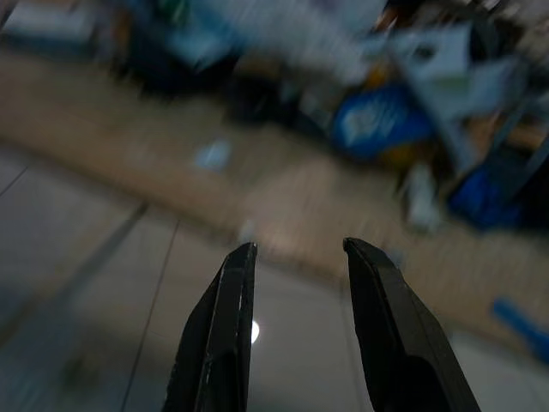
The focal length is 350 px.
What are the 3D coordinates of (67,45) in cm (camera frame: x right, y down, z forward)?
(-21.0, -15.8, 35.7)

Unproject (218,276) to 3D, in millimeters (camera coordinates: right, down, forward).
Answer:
(-14, 20, 89)

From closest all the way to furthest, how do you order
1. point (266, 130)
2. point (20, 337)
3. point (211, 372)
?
point (211, 372)
point (266, 130)
point (20, 337)

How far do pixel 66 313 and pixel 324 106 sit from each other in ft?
2.643

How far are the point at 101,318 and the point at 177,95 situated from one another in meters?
0.689

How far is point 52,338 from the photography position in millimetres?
802

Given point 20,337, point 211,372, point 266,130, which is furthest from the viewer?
point 20,337

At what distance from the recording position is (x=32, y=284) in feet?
2.760

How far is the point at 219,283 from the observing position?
0.277 ft

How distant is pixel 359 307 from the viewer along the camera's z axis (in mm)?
90

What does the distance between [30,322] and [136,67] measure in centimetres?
75.1

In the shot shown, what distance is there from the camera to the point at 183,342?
0.071 metres

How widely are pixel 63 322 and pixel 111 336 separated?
11.9cm

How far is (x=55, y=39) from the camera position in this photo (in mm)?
352

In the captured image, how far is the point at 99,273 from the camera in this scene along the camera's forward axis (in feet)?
2.902

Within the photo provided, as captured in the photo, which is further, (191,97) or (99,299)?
(99,299)

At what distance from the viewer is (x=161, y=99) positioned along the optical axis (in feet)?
1.117

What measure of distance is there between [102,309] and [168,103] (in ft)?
2.257

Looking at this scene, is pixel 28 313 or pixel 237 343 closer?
pixel 237 343

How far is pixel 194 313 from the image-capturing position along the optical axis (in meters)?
0.079

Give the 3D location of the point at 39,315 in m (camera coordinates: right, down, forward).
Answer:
(-0.547, 0.271, 0.815)

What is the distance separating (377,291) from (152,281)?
90.1 centimetres

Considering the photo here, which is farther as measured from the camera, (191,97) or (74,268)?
(74,268)
